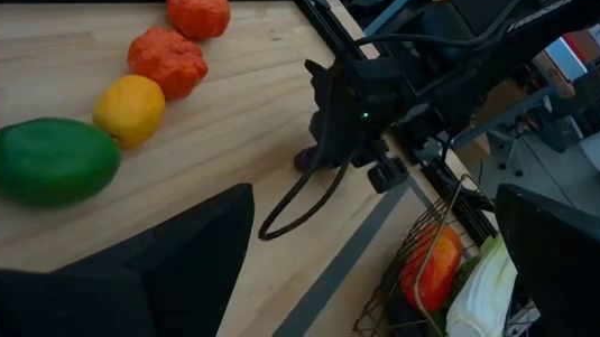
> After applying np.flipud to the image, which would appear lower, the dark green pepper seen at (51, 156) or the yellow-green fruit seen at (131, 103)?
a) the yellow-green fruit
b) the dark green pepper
a
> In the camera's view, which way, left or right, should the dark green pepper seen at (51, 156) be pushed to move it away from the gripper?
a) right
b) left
b
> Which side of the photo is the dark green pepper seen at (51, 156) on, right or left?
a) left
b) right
a
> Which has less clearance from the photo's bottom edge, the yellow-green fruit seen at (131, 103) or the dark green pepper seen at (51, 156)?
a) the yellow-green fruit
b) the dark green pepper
b
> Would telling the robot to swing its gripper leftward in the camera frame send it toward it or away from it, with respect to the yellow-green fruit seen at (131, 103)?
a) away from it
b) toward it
b
